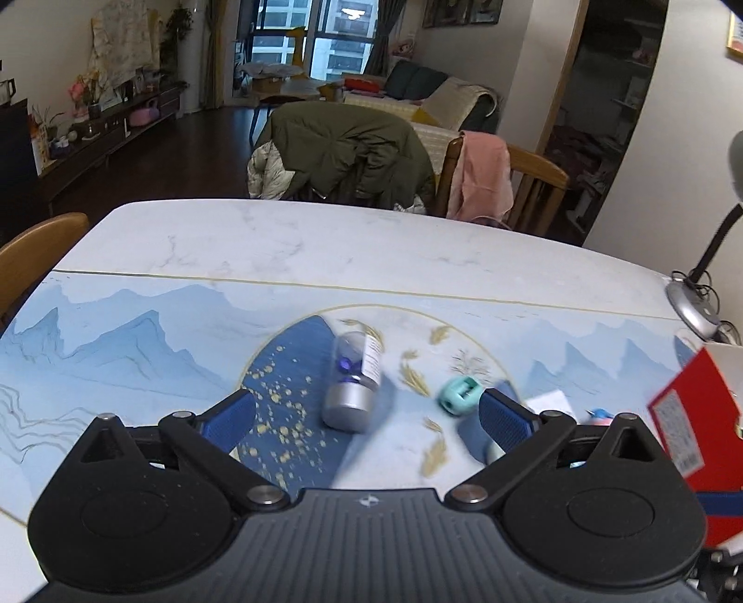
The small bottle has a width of 3.6 centimetres.
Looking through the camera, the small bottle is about 23.9 centimetres away.
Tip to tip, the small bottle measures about 7.6 centimetres.
